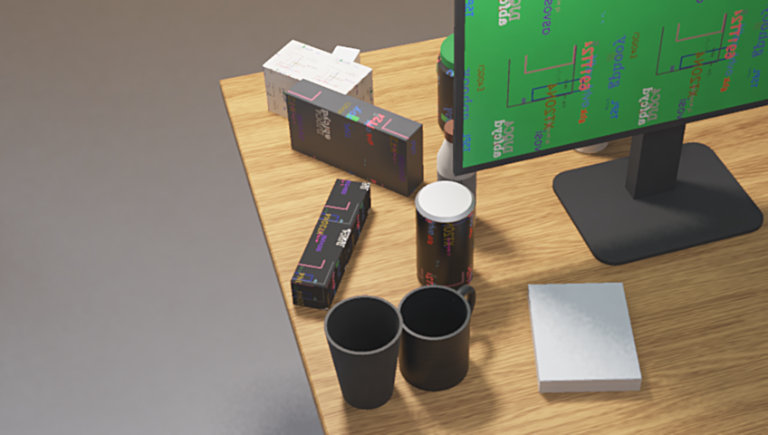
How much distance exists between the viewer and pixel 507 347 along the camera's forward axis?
1326 mm

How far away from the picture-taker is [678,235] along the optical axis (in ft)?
4.694

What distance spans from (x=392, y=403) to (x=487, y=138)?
0.307 m

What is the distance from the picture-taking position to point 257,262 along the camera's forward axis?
8.468 ft

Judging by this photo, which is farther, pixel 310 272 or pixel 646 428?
pixel 310 272

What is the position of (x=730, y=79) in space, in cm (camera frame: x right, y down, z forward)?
(39.5, -15.8, 137.5)

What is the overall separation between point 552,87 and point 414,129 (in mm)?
216

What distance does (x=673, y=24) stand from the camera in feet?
4.245

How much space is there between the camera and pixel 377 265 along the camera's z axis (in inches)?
56.05

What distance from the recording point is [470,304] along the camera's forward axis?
1320 mm

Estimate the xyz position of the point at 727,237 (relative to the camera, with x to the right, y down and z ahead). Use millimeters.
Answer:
(409, 24, 1434)

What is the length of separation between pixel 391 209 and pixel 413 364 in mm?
283

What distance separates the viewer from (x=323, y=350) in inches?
52.42

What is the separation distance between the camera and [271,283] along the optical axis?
2535 millimetres

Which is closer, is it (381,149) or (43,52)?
(381,149)

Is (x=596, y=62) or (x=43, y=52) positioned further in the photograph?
(x=43, y=52)

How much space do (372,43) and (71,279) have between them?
3.438 ft
